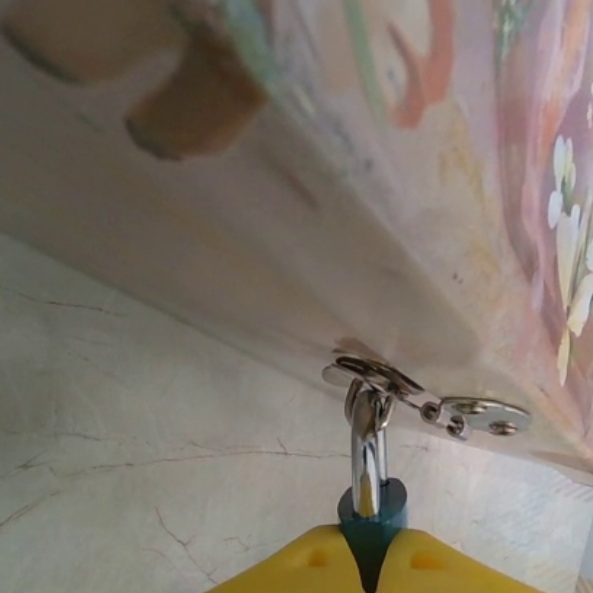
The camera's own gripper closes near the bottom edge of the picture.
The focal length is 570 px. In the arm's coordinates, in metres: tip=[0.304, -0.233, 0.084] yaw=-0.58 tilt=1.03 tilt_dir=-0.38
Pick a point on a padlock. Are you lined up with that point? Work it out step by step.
Padlock: at (372, 510)
Where the gripper would land if it went straight down: (119, 469)
Gap right in the picture: about 0.001 m
Gap up in the picture: about 0.010 m (as if seen from straight overhead; perspective puts the point's pixel below the landing spot)
Picture right, in the arm's axes = (cos(yaw), sin(yaw)) = (cos(-0.58), sin(-0.58)) = (0.836, -0.548)
Picture up, in the arm's axes = (-sin(yaw), cos(yaw)) = (0.548, 0.836)
Move = gap right * picture right + gap up * picture up = 0.001 * (0.836, -0.548) + 0.010 * (0.548, 0.836) = (0.006, 0.008) m
Target = tip + move = (0.304, -0.233) + (0.006, 0.008) = (0.310, -0.225) m
Length of the move = sqrt(0.006^2 + 0.008^2) = 0.010 m
Lined up (within 0.02 m)? 0.010 < 0.02, so yes
